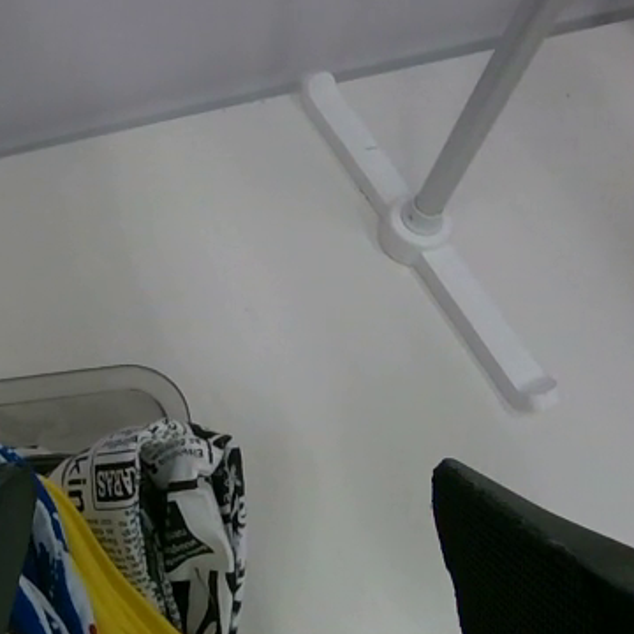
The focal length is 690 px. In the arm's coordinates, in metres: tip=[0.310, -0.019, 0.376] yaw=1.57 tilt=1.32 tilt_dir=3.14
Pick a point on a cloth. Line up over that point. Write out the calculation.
Cloth: pixel (155, 490)
Spot straight below the gripper: (231, 621)
Offset right in the image ~ -0.043 m
Offset up in the image ~ 0.071 m
Image right, in the arm's axes = (cos(yaw), sin(yaw)) = (cos(1.57), sin(1.57)) = (0.001, 1.000)
Image up, in the arm's axes = (-sin(yaw), cos(yaw)) = (-1.000, 0.001)
Move = offset right * image right + offset up * image up = -0.043 * (0.001, 1.000) + 0.071 * (-1.000, 0.001) = (-0.071, -0.043) m
Goal = tip + move = (0.310, -0.019) + (-0.071, -0.043) = (0.239, -0.062) m
Distance to move = sqrt((-0.071)**2 + (-0.043)**2) = 0.083 m
Already lined up (within 0.02 m)? 0.083 >= 0.02, so no
